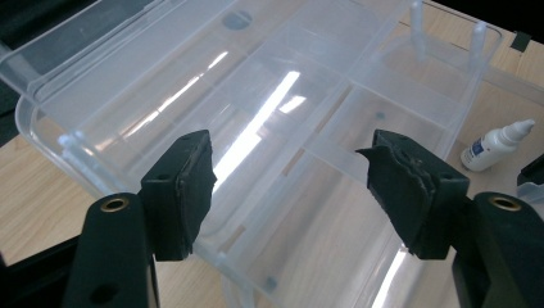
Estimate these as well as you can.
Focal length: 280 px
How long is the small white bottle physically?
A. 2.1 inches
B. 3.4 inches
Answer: B.
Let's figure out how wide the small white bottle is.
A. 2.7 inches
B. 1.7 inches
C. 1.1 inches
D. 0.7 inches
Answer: C.
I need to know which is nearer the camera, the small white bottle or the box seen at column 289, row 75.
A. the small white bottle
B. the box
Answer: A.
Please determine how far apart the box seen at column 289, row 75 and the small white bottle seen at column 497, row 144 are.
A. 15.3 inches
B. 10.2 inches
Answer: B.
